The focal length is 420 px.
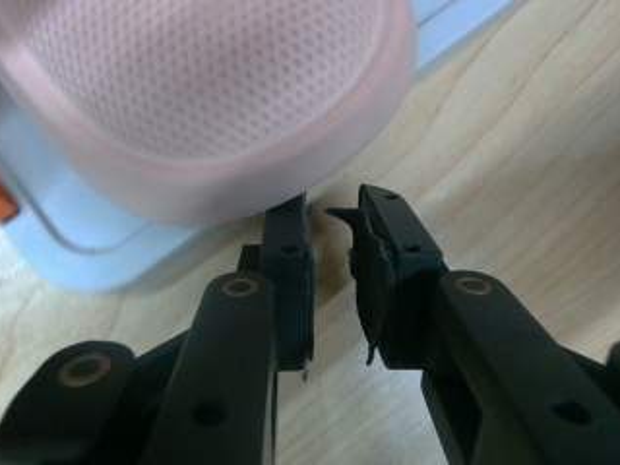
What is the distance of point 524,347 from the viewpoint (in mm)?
61

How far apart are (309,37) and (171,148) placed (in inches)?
1.37

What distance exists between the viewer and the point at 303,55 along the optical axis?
0.270 ft

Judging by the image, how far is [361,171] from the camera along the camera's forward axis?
12.2 cm

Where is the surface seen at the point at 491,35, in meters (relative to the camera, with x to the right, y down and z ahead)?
(0.055, -0.060, 0.129)

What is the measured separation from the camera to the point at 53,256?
104 millimetres

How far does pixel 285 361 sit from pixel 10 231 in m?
0.077

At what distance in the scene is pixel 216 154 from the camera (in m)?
0.085

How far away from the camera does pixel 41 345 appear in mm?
112

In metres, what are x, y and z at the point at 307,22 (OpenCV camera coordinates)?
(-0.001, -0.041, 0.081)

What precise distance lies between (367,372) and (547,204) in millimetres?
72

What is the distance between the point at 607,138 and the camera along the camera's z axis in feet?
0.419

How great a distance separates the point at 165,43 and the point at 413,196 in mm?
76

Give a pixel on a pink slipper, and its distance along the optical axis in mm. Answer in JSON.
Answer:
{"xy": [185, 88], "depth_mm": 81}

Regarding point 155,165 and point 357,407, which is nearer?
point 155,165

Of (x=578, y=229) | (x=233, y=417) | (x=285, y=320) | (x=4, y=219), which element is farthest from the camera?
(x=578, y=229)

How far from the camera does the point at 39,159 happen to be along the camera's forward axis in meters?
0.108

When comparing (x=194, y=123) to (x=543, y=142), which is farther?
(x=543, y=142)
